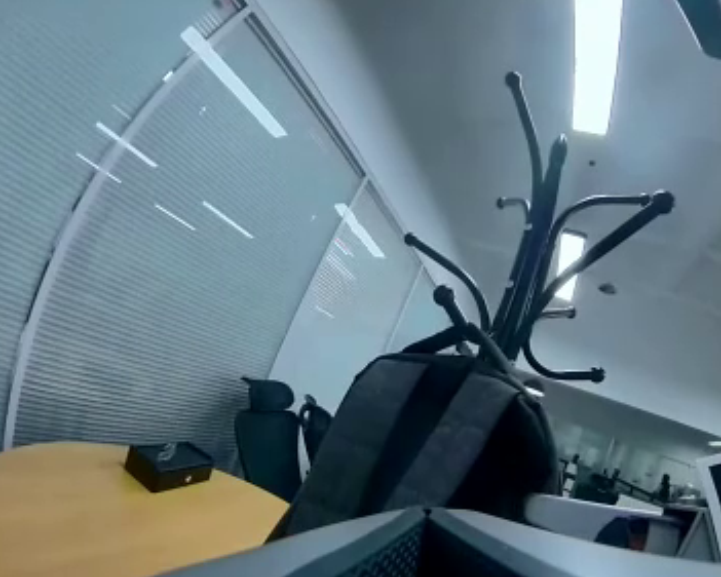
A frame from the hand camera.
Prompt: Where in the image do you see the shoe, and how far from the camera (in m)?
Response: shoe not visible

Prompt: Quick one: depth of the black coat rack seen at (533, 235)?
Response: 0.37 m

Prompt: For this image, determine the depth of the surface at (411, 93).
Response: 2.08 m

